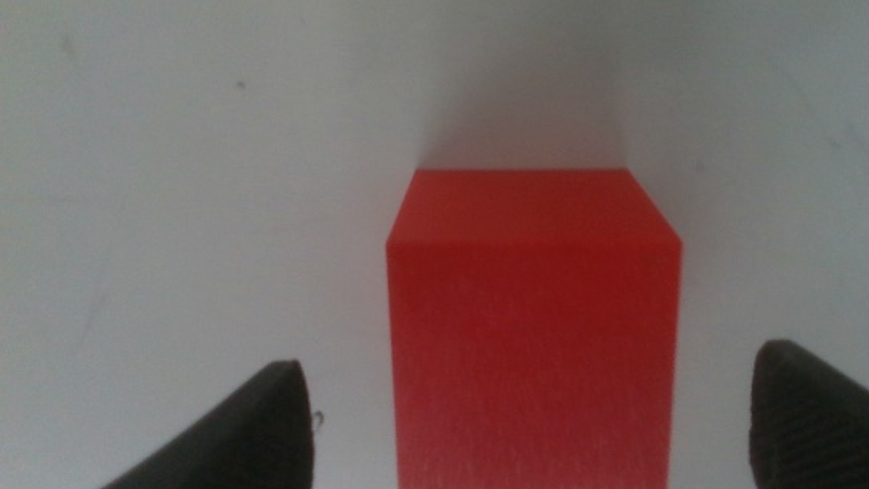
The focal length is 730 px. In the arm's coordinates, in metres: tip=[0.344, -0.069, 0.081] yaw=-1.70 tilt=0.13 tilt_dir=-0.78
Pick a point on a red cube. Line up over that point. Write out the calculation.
Red cube: pixel (533, 327)
Where the gripper would land: (535, 404)
Error right in the picture ≈ 0.000 m
Error up in the picture ≈ 0.013 m
Picture right, in the arm's axes = (cos(yaw), sin(yaw)) = (cos(-1.70), sin(-1.70)) = (-0.129, -0.992)
Picture up, in the arm's axes = (-sin(yaw), cos(yaw)) = (0.992, -0.129)
Move = error right * picture right + error up * picture up = 0.000 * (-0.129, -0.992) + 0.013 * (0.992, -0.129) = (0.013, -0.002) m
New position = tip + move = (0.344, -0.069) + (0.013, -0.002) = (0.357, -0.071) m
Distance to move = sqrt(0.013^2 + (-0.002)^2) = 0.013 m
Lined up before moving (within 0.02 m)? 0.013 < 0.02, so yes
